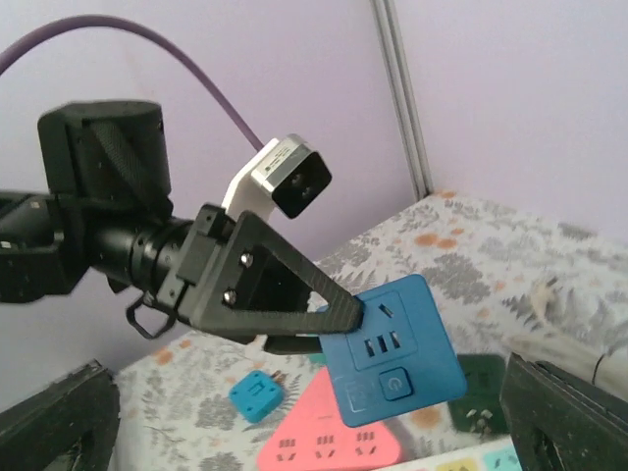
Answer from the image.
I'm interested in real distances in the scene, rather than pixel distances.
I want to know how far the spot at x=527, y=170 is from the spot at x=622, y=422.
68.7 cm.
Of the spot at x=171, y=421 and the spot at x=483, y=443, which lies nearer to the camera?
The spot at x=483, y=443.
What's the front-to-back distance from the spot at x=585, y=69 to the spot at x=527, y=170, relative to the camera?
15.7 cm.
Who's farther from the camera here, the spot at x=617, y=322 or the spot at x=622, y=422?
The spot at x=617, y=322.
